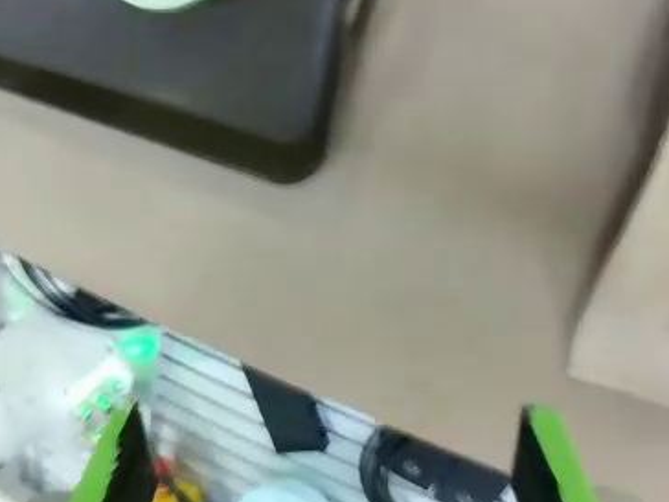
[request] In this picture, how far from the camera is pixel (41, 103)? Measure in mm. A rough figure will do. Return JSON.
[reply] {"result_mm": 452}
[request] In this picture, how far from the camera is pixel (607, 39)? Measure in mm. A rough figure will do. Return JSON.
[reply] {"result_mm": 335}
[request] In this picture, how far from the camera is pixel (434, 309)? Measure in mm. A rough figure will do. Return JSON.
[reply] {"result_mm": 430}
